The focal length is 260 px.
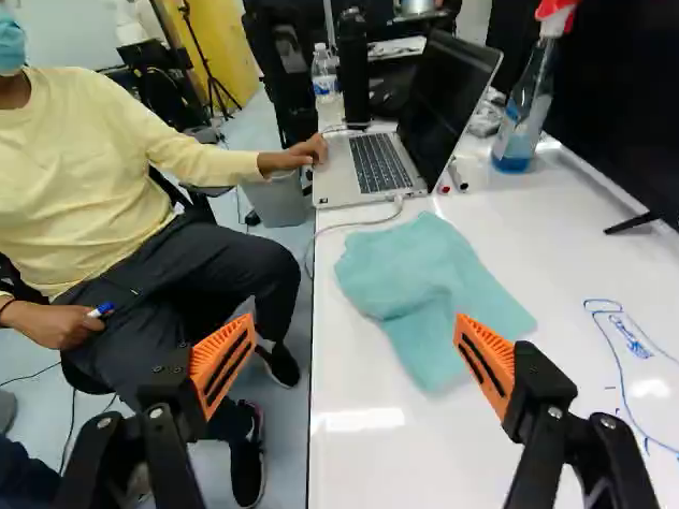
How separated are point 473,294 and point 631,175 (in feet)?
1.050

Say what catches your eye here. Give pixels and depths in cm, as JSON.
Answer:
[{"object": "laptop", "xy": [378, 161], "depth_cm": 58.3}]

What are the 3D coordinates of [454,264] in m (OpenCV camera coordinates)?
(0.156, 0.014, 0.339)

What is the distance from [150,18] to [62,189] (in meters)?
3.067

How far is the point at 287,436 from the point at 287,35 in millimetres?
1539

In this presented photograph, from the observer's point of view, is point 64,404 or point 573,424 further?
point 64,404

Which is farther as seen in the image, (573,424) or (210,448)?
(210,448)

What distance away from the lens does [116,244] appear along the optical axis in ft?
2.071

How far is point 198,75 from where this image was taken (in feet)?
11.699

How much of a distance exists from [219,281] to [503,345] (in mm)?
657

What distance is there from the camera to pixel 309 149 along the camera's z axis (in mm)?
606

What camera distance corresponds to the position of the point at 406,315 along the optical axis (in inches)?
11.58

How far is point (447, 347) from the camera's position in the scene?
0.852ft

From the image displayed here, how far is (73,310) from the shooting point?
0.541 m

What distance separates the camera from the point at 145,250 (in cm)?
65.7

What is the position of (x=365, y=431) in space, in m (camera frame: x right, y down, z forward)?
(0.025, 0.169, 0.239)

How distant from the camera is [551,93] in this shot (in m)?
0.429

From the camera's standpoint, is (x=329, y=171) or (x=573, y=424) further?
(x=329, y=171)
